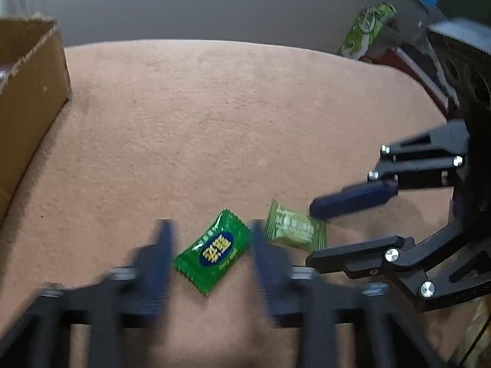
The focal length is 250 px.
- Width across the dark green candy at pixel (214, 252), please.
- 24 mm.
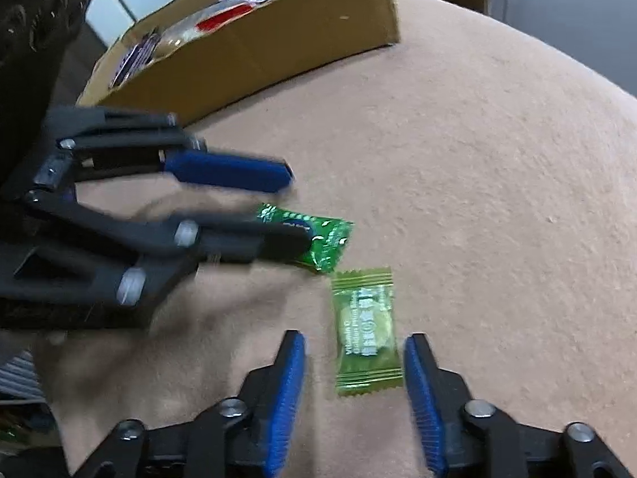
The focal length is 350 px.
- Width across the light green candy, please.
- 22 mm.
